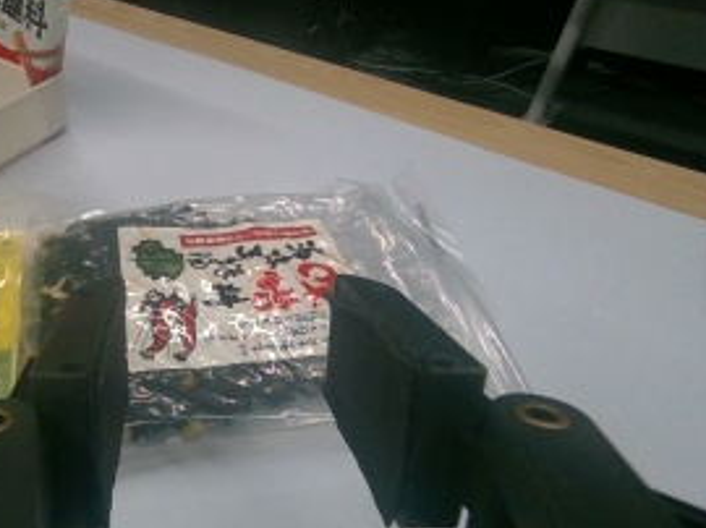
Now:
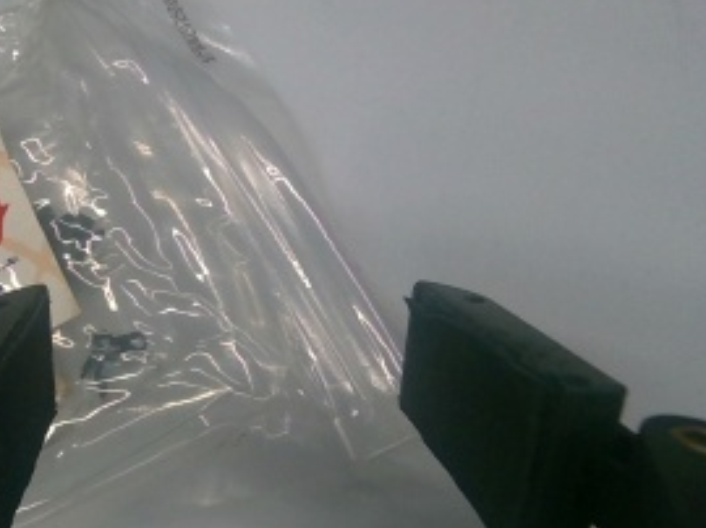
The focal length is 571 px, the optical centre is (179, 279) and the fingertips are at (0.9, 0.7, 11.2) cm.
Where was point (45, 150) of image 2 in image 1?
[363, 268]
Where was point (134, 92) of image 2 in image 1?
[407, 255]
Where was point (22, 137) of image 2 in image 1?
[351, 258]
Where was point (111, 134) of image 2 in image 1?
[397, 272]
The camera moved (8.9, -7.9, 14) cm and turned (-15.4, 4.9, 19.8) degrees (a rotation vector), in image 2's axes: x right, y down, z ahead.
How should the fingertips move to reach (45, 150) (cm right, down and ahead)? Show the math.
Match in image 1: (363, 268)
Lens distortion: small
Without the rotation = (363, 268) rotated by (15.4, -4.9, -19.8) degrees = (278, 58)
Parallax in x = 278 - 45 = 233 px
Pixels from centre = 278 - 179 = 99 px
Depth = (focal length · move right - pixels from centre · move ahead) / parallax = (571 · 8.9 - 99 · 14) / 233 = (5081.9 - 1386) / 233 = 3695.9 / 233 = 15.9 cm
Right of the camera = (x - centre x) · depth / focal length = (45 - 179) · 15.9 / 571 = -3.7 cm
Down from the camera = (y - centre y) · depth / focal length = (150 - 279) · 15.9 / 571 = -3.6 cm
Offset = (right, down, depth) - fingertips = (-3.7, -3.6, 15.9) - (0.9, 0.7, 11.2) = (-4.6, -4.3, 4.7) cm
If I closed now, would that point be between the fingertips? no
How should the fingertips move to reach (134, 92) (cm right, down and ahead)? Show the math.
Match in image 1: (407, 255)
Lens distortion: small
Without the rotation = (407, 255) rotated by (15.4, -4.9, -19.8) degrees = (317, 29)
Parallax in x = 317 - 134 = 183 px
Pixels from centre = 317 - 179 = 138 px
Depth = (focal length · move right - pixels from centre · move ahead) / parallax = (571 · 8.9 - 138 · 14) / 183 = (5081.9 - 1932) / 183 = 3149.9 / 183 = 17.2 cm
Right of the camera = (x - centre x) · depth / focal length = (134 - 179) · 17.2 / 571 = -1.4 cm
Down from the camera = (y - centre y) · depth / focal length = (92 - 279) · 17.2 / 571 = -5.6 cm
Offset = (right, down, depth) - fingertips = (-1.4, -5.6, 17.2) - (0.9, 0.7, 11.2) = (-2.3, -6.3, 6.0) cm
If I closed now, would that point be between the fingertips? no
